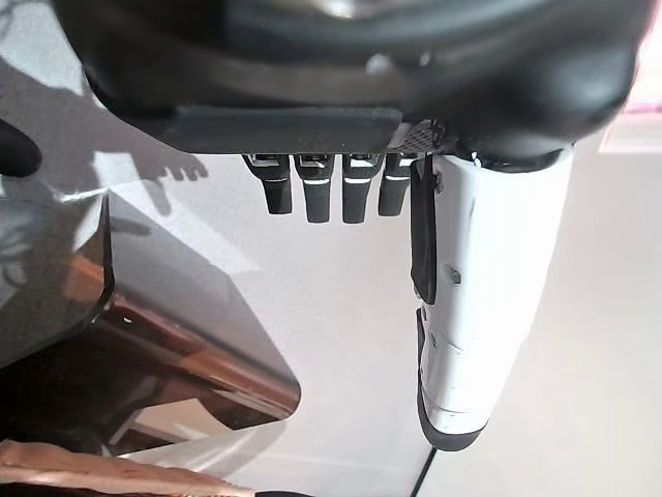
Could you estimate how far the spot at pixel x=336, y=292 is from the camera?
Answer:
approximately 93.9cm
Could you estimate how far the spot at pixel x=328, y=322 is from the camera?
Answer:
approximately 94.5cm
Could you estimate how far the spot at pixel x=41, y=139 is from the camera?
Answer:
approximately 44.6cm
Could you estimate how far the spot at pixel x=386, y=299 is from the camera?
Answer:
approximately 111.2cm
